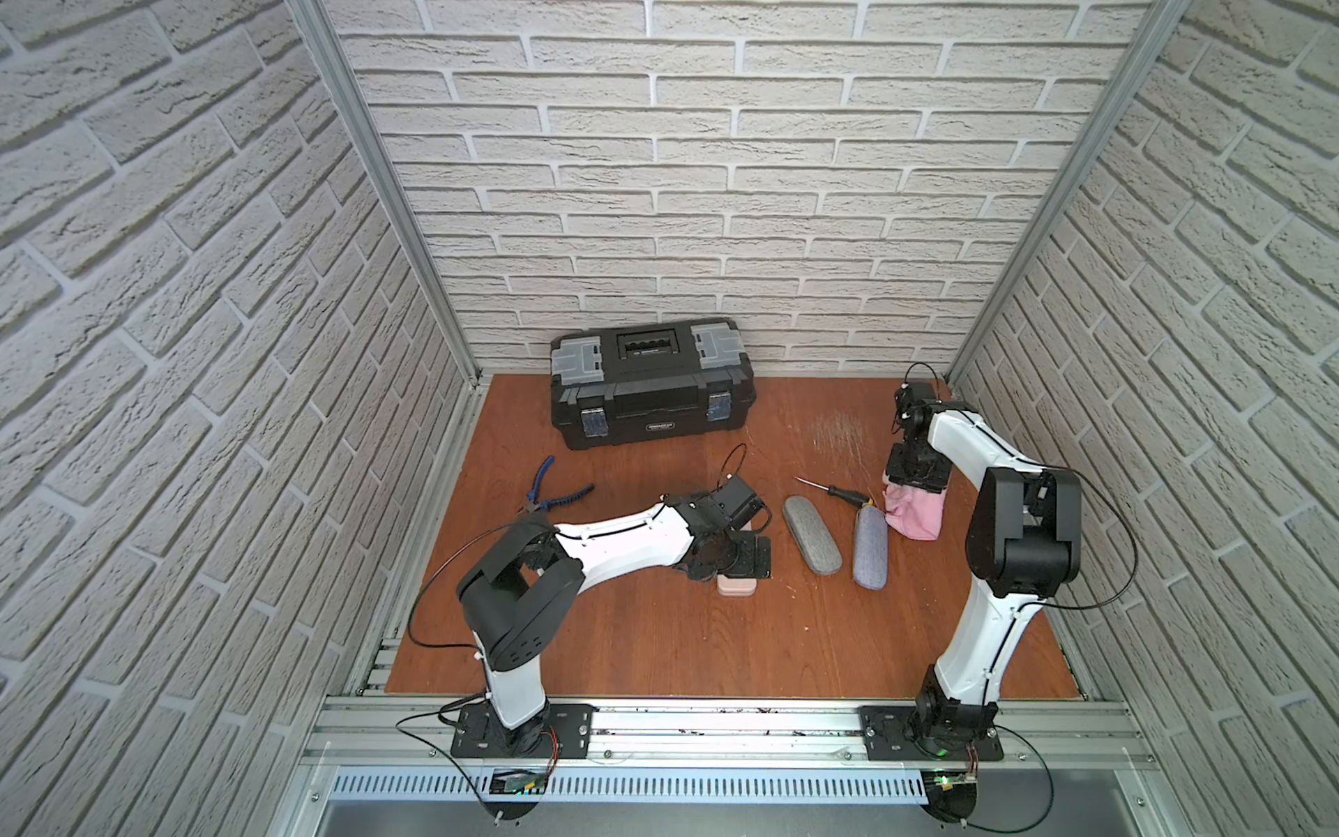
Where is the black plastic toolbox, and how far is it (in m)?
(647, 382), 0.974 m
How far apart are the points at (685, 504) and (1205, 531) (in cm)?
67.7
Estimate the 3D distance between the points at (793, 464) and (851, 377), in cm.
31.5
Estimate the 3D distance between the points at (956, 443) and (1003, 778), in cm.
49.5
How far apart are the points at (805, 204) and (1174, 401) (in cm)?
63.9
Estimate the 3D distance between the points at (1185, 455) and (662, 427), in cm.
81.9
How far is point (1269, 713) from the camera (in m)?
0.588
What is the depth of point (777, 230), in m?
0.987
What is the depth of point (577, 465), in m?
1.059
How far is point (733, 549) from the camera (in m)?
0.763
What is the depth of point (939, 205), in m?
0.942
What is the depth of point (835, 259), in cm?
103.6
